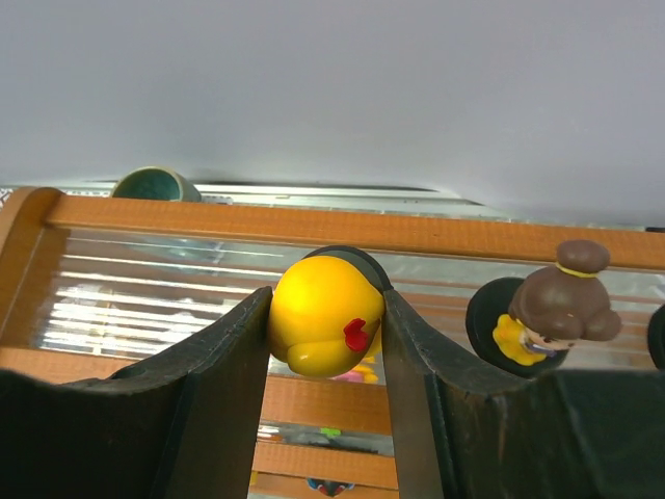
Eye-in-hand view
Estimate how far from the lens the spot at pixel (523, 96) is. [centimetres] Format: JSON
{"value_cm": 36.9}
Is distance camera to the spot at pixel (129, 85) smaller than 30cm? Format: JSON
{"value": false}
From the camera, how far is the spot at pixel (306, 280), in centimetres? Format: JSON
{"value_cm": 13.1}
